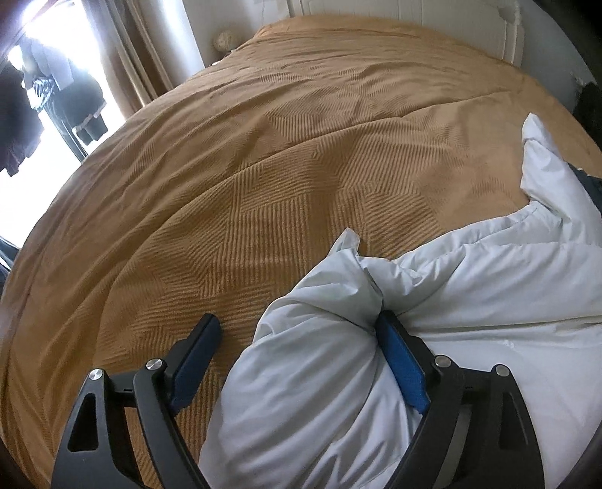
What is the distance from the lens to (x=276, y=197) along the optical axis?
150 millimetres

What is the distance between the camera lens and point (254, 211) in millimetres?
146

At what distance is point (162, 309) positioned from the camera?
0.390 ft

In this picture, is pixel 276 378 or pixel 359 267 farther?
pixel 359 267

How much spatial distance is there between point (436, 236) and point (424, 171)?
6.0cm

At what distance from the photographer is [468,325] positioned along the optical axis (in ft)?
0.28

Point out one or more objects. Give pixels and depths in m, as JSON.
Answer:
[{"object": "tan bedspread", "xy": [263, 169], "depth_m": 0.168}, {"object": "large white padded garment", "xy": [470, 285], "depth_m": 0.085}]

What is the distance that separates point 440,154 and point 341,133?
3.47 inches

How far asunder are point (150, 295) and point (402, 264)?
15.0cm

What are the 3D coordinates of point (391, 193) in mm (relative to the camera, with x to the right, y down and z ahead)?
(61, -36, 138)

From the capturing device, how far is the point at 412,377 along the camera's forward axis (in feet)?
0.21

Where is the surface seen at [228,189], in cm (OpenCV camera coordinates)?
(-5.0, -4.4, 16.2)

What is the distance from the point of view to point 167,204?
167 mm

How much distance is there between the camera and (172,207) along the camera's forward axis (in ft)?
0.54

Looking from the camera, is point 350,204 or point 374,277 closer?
point 374,277

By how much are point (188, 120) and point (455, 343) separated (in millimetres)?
361

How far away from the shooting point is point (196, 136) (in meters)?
0.23

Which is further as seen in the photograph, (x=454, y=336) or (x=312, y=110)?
(x=312, y=110)
